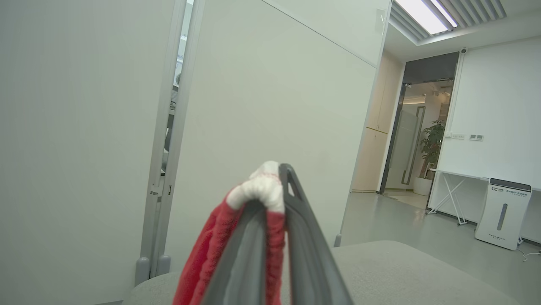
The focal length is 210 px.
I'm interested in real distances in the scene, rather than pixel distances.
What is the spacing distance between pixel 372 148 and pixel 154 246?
11.935ft

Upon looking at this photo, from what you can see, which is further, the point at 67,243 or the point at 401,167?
the point at 401,167

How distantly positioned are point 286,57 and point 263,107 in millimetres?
234

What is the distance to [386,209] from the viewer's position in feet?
9.29

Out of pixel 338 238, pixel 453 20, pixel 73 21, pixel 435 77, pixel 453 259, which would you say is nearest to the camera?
pixel 73 21

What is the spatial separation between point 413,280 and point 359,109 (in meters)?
0.81

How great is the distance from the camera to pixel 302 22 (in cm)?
86.7

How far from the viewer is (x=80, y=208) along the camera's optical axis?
1.912 ft

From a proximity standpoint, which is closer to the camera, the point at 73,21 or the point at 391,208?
the point at 73,21

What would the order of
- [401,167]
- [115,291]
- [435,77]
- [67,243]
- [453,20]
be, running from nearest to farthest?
1. [67,243]
2. [115,291]
3. [453,20]
4. [435,77]
5. [401,167]

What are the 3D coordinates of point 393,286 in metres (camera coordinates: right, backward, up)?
(0.342, -0.560, -0.374)

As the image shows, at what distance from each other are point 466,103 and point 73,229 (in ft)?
13.35

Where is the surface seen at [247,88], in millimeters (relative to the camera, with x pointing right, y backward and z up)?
(-87, -786, 239)

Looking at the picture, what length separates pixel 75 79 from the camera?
21.13 inches

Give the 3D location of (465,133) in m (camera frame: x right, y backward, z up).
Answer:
(2.650, -2.717, 0.248)

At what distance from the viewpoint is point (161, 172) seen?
68.6 cm

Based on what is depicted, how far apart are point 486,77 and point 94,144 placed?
4.04 meters

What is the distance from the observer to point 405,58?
367.7 cm

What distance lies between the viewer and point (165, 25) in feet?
2.05

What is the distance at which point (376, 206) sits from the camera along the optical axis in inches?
113.85

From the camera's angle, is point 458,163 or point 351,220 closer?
point 351,220

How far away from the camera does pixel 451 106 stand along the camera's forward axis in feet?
9.73

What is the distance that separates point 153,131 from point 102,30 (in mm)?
307
